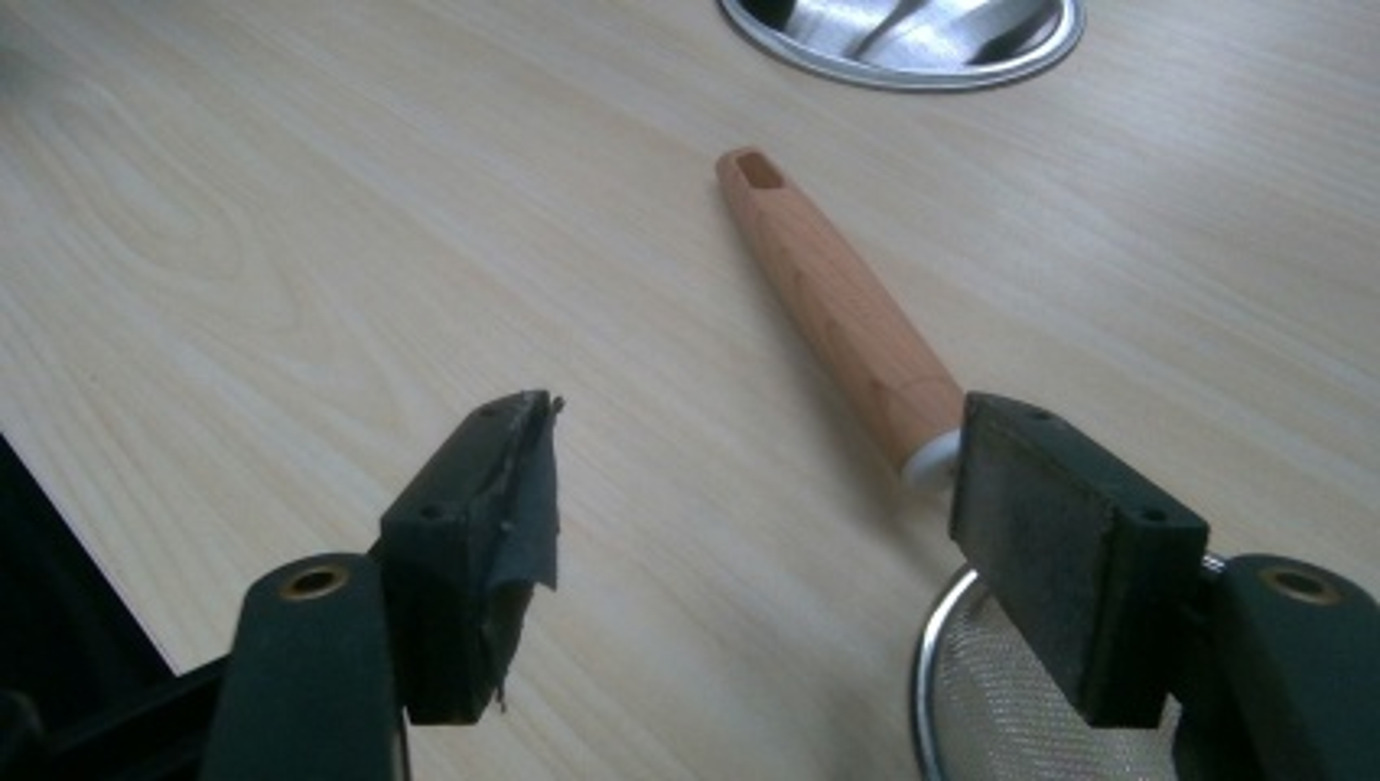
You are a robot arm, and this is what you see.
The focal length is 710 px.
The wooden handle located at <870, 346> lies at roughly 6 in from the camera.
